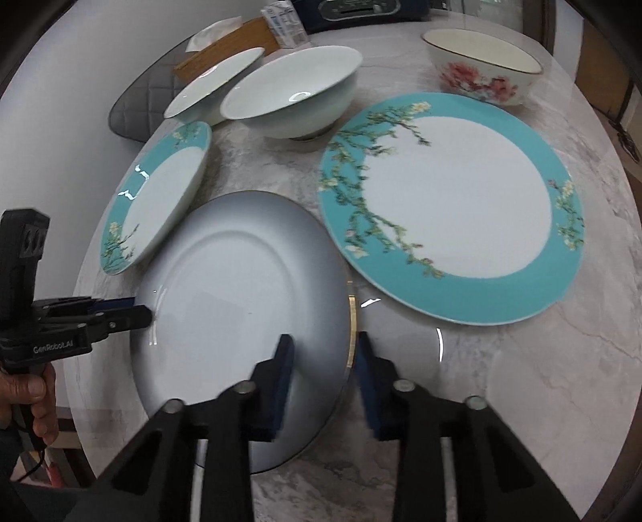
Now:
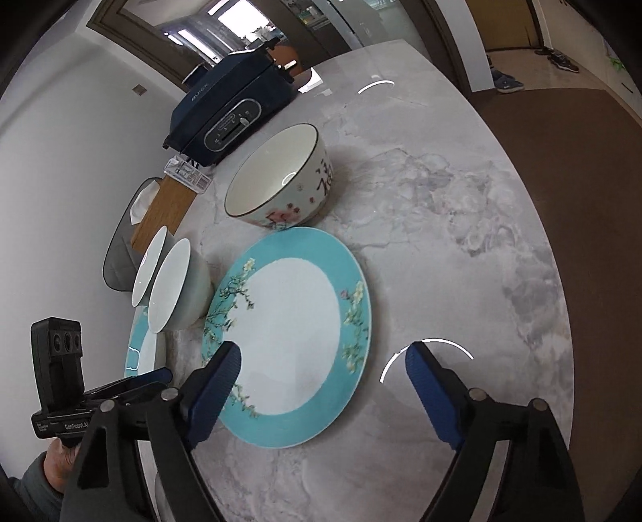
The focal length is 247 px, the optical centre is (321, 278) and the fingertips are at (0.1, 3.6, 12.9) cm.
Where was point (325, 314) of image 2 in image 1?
[529, 190]
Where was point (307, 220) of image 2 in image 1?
[501, 107]
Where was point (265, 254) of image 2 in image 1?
[448, 107]
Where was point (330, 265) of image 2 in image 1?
[534, 153]
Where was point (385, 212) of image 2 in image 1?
[561, 147]
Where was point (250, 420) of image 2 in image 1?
[424, 279]
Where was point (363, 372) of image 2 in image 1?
[583, 254]
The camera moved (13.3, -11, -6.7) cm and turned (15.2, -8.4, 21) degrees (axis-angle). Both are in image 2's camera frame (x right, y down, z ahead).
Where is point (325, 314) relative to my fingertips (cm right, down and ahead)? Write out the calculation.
In image 1: (529, 190)
Lens distortion: too large to triangulate
Estimated depth ~ 18.5 cm
Right of the camera = (x - centre x) * depth / focal length = (325 - 321) * 18.5 / 247 = 0.3 cm
Down from the camera = (y - centre y) * depth / focal length = (314 - 278) * 18.5 / 247 = 2.7 cm
Offset = (right, down, depth) - fingertips = (0.3, 2.7, 18.5) - (0.1, 3.6, 12.9) = (0.2, -0.9, 5.6) cm
Between the fingers? no
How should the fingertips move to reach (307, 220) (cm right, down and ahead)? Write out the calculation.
In image 1: (501, 107)
Lens distortion: too large to triangulate
Estimated depth ~ 22.0 cm
Right of the camera = (x - centre x) * depth / focal length = (307 - 321) * 22.0 / 247 = -1.2 cm
Down from the camera = (y - centre y) * depth / focal length = (220 - 278) * 22.0 / 247 = -5.2 cm
Offset = (right, down, depth) - fingertips = (-1.2, -5.2, 22.0) - (0.1, 3.6, 12.9) = (-1.3, -8.8, 9.1) cm
Between the fingers? no
